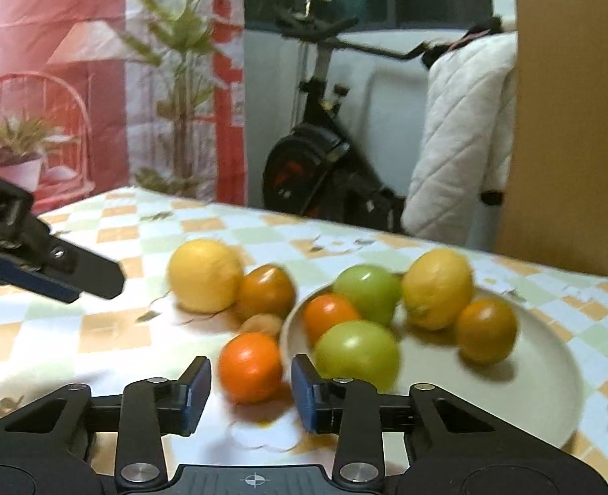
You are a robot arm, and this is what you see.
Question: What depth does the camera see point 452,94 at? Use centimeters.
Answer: 70.6 cm

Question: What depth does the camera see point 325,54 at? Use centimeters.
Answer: 115.9 cm

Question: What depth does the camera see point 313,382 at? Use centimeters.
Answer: 10.7 cm

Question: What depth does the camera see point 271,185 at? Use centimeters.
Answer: 149.6 cm

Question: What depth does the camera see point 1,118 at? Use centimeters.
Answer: 67.3 cm

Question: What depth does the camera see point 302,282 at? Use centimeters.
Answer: 33.6 cm

